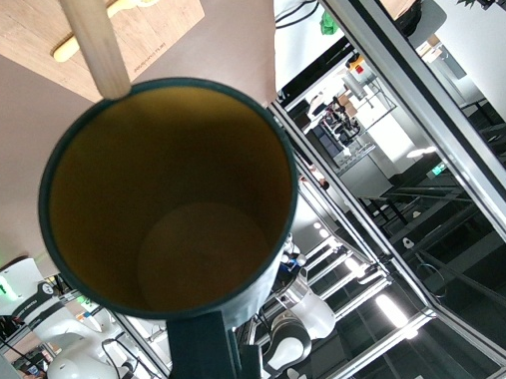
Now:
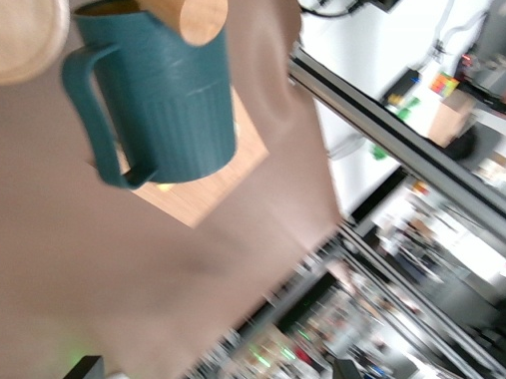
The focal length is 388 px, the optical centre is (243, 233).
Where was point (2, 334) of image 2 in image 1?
out of view
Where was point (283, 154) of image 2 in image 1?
[223, 17]
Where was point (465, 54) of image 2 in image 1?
out of view
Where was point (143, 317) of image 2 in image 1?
hidden
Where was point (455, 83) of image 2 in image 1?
out of view
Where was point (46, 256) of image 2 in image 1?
out of view
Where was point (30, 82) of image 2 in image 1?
out of view
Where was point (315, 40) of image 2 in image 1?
out of view
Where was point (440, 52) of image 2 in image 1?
out of view
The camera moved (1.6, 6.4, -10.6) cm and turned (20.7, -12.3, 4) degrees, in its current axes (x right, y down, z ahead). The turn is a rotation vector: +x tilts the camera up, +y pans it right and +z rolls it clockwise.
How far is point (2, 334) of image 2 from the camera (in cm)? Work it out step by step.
Same point in image 1: out of view, so can't triangulate
Depth ≈ 69.9 cm
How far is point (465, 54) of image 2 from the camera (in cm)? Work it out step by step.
Same point in image 1: out of view, so can't triangulate
Depth ≈ 135.8 cm
